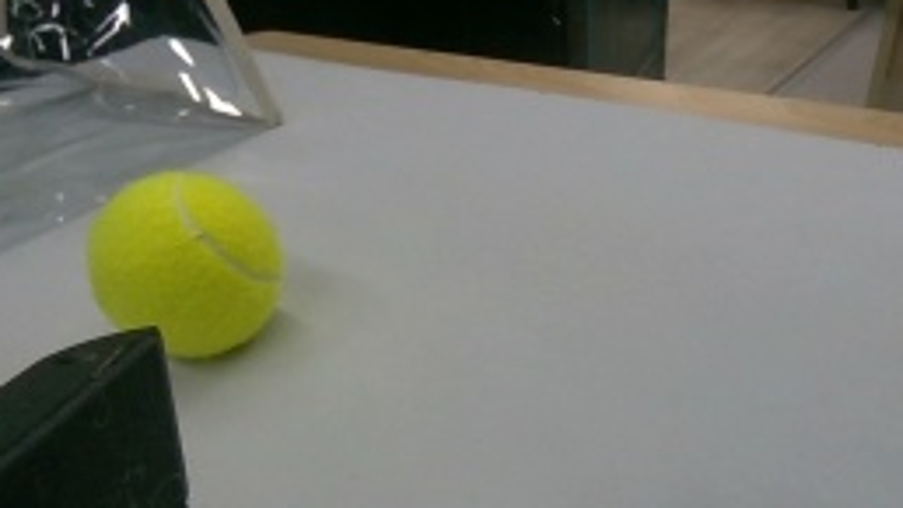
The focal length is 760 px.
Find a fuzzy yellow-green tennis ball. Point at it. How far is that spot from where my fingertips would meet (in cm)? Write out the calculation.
Where the fingertips would meet: pixel (555, 426), depth ≈ 11.2 cm
Fuzzy yellow-green tennis ball: pixel (183, 246), depth ≈ 24.8 cm
Forward = object depth − fingertip depth = 24.8 − 11.2 = 13.6 cm
Right of the fingertips ≈ -11.1 cm
Down from the fingertips ≈ -4.9 cm
Distance = √(forward² + right² + down²) = √(13.6² + (-11.1)² + (-4.9)²) = 18.2 cm
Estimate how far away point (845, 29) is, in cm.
273.8
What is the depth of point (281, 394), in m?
0.27
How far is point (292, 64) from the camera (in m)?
0.57
